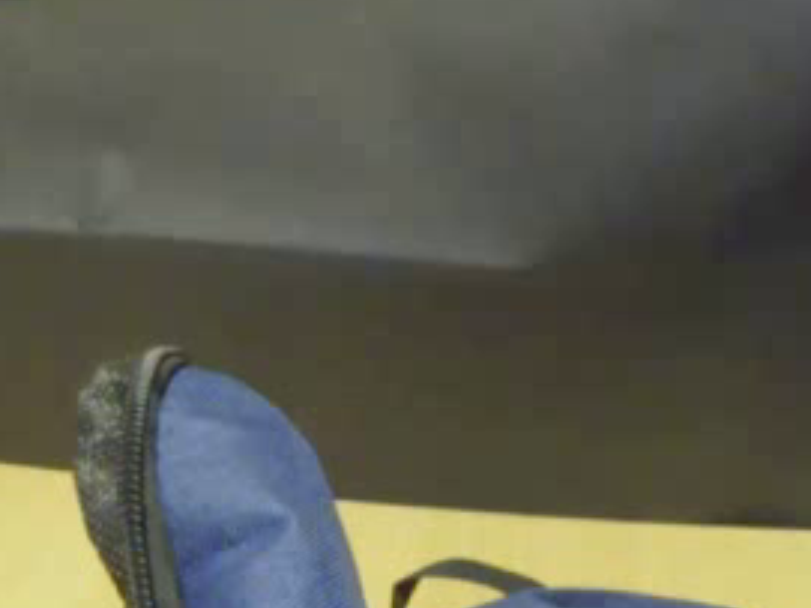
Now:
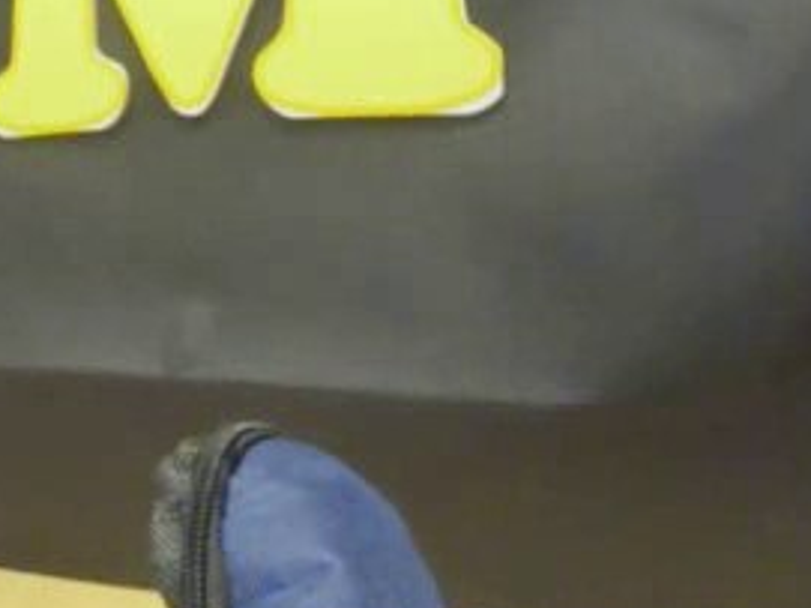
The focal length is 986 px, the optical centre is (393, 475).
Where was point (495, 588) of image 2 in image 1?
[408, 466]
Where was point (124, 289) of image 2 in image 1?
[36, 147]
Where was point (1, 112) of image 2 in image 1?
out of view
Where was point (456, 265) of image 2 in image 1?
[388, 126]
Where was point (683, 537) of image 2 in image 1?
[608, 417]
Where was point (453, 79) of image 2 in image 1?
out of view
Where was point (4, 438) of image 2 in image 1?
out of view
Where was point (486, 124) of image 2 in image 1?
out of view
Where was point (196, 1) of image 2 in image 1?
out of view
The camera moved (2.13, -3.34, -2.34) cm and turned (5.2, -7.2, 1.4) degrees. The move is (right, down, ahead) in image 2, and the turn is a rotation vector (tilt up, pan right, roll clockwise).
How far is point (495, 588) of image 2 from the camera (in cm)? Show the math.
Match in image 1: (408, 466)
Lens distortion: too large to triangulate
Depth ≈ 61.9 cm
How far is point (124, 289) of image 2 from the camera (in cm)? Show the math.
Match in image 1: (36, 147)
Lens distortion: too large to triangulate
Depth ≈ 59.9 cm
